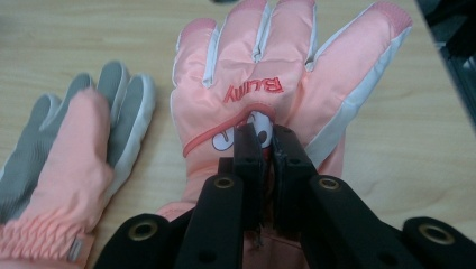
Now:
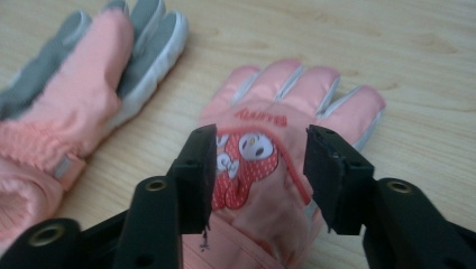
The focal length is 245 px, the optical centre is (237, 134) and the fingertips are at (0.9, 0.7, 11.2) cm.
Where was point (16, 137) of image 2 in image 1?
[22, 235]
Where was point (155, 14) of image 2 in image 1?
[121, 81]
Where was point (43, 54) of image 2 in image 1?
[22, 145]
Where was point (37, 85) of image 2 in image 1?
[30, 178]
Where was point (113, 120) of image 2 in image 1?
[110, 189]
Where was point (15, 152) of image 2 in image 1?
[25, 250]
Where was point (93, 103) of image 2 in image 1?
[91, 180]
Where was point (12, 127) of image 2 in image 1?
[17, 226]
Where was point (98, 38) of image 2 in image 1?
[78, 119]
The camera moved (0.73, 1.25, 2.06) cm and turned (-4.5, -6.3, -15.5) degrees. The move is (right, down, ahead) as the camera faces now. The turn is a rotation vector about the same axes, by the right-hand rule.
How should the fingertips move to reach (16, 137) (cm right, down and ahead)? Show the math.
In image 1: (22, 235)
Lens distortion: small
With the camera's turn undone = (22, 235) rotated by (4.5, 6.3, 15.5) degrees = (55, 155)
Parallax in x = 55 - 16 = 39 px
Pixels from centre = 55 - 237 = -182 px
Depth = (focal length * move right - pixels from centre * move ahead) / parallax = (245 * 0.73 - (-182) * 2.06) / 39 = (178.85 - (-374.92)) / 39 = 553.77 / 39 = 14.2 cm
Right of the camera ~ -13.0 cm
Down from the camera ~ 0.2 cm
Offset = (right, down, depth) - fingertips = (-13.0, 0.2, 14.2) - (0.9, 0.7, 11.2) = (-13.9, -0.5, 3.0) cm
Between the fingers? no
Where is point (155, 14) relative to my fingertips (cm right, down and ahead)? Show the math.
In image 1: (121, 81)
Lens distortion: small
With the camera's turn undone = (121, 81) rotated by (4.5, 6.3, 15.5) degrees = (170, 38)
Parallax in y = 38 - 14 = 24 px
Pixels from centre = 38 - 134 = -96 px
Depth = (focal length * move down - pixels from centre * move ahead) / parallax = (245 * 1.25 - (-96) * 2.06) / 24 = (306.25 - (-197.76)) / 24 = 504.01 / 24 = 21.0 cm
Right of the camera = (x - centre x) * depth / focal length = (155 - 237) * 21.0 / 245 = -7.0 cm
Down from the camera = (y - centre y) * depth / focal length = (14 - 134) * 21.0 / 245 = -10.3 cm
Offset = (right, down, depth) - fingertips = (-7.0, -10.3, 21.0) - (0.9, 0.7, 11.2) = (-7.9, -11.0, 9.8) cm
Between the fingers? no
